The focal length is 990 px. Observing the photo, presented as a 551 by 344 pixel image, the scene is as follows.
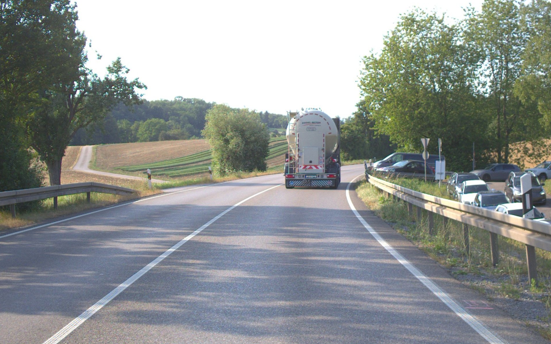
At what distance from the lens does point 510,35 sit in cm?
7857

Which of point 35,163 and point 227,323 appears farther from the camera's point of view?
point 35,163

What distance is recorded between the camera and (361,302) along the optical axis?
33.7ft

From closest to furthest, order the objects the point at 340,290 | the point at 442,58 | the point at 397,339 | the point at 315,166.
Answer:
the point at 397,339 → the point at 340,290 → the point at 315,166 → the point at 442,58

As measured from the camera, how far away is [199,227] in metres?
20.7

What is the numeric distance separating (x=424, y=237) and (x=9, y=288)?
29.8 feet

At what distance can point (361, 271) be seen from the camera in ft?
43.2

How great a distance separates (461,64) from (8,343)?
74.0 metres

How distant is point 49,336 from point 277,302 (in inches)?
104

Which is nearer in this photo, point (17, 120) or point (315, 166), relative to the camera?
point (17, 120)

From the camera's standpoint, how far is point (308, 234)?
19094 millimetres

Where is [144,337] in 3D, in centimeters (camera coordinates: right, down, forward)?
(-109, 137, 828)

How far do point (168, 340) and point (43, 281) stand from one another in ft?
14.5

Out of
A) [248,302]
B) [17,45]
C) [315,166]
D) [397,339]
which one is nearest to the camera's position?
[397,339]

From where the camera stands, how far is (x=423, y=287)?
37.9 ft

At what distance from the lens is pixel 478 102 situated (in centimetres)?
7802

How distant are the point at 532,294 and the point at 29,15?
21336mm

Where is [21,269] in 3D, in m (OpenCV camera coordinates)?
(-3.40, 1.30, 13.30)

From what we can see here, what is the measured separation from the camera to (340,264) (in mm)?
13972

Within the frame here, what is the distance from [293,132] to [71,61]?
693 inches

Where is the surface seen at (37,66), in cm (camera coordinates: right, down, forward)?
(-701, -309, 2920)

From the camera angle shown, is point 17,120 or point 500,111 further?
point 500,111

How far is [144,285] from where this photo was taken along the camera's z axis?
11.6 m
